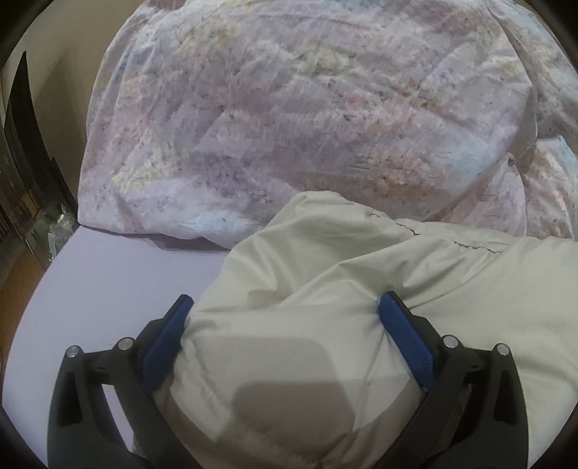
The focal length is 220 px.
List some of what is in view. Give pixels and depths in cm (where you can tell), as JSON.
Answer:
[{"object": "bulky floral duvet", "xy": [307, 108], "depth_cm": 12.1}, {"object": "puffy beige jacket", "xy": [361, 260]}]

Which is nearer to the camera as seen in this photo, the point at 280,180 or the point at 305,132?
the point at 305,132

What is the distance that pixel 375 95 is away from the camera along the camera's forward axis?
0.364 ft

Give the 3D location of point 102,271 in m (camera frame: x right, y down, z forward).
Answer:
(-0.196, 0.038, 0.172)

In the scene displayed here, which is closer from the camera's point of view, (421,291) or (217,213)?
(421,291)

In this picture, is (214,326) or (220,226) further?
(220,226)

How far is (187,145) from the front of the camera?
0.156 m

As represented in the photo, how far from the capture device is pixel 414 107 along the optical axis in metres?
0.109

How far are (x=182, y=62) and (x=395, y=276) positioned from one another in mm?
210

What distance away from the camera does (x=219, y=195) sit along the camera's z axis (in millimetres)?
171

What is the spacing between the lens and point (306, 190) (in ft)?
0.495

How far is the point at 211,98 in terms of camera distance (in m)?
0.131

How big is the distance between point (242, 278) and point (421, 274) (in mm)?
96

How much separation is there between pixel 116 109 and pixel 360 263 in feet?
0.885

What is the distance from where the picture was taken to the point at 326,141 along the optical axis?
12.8 cm

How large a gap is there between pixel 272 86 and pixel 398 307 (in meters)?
0.146

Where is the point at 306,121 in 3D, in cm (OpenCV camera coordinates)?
(1.2, -7.1, 12.5)

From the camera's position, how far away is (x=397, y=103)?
110mm
